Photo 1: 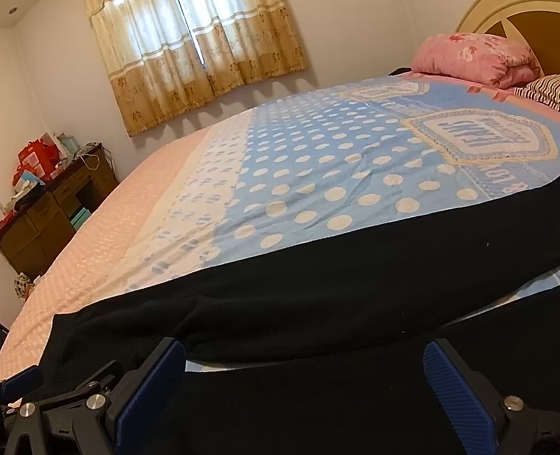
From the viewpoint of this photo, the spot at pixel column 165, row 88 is 193.5 cm away.
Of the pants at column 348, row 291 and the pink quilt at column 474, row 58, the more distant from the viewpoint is the pink quilt.
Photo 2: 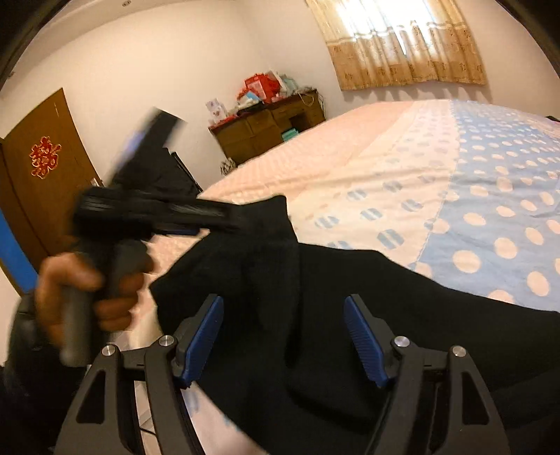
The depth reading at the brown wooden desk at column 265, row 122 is 175.7 cm.
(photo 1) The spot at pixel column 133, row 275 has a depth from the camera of 40.8 cm.
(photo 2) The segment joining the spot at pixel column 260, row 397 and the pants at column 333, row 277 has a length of 11.9 cm.
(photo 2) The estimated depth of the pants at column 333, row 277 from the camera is 18.8 cm.
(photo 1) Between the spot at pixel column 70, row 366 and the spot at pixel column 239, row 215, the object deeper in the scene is the spot at pixel column 239, row 215.
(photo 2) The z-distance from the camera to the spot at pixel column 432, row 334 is 10.9 cm.
